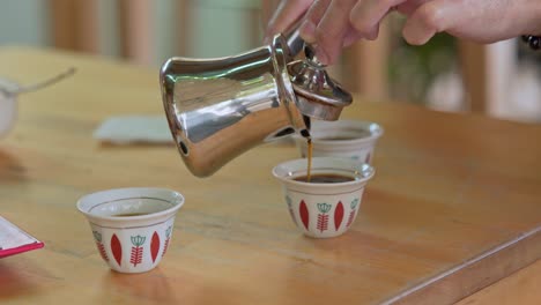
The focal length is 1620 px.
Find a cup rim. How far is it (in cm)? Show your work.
Location: (134, 194)
Edges: (76, 205), (184, 200)
Span in the image = √((184 − 76)² + (205 − 200)²) = 108 px
Actual span ≈ 6.6 cm
Depth = focal length × actual span / span in the image = 1620 × 6.6 / 108 = 99.0 cm
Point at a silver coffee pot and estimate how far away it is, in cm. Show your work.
Location: (245, 99)
Edges: (169, 120), (331, 79)
Span in the image = √((331 − 169)² + (120 − 79)²) = 167 px
Actual span ≈ 10.4 cm
Depth = focal length × actual span / span in the image = 1620 × 10.4 / 167 = 100.9 cm
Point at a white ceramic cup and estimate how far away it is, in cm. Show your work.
Location: (132, 230)
Edges: (90, 227), (172, 224)
Span in the image = √((172 − 90)² + (227 − 224)²) = 82 px
Actual span ≈ 4.9 cm
Depth = focal length × actual span / span in the image = 1620 × 4.9 / 82 = 96.8 cm
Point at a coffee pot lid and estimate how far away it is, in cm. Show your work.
Location: (317, 88)
Edges: (297, 60), (336, 118)
Span in the image = √((336 − 297)² + (118 − 60)²) = 70 px
Actual span ≈ 4.4 cm
Depth = focal length × actual span / span in the image = 1620 × 4.4 / 70 = 101.8 cm
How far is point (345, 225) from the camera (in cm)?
103.0
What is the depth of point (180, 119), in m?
1.004
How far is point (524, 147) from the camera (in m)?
1.240
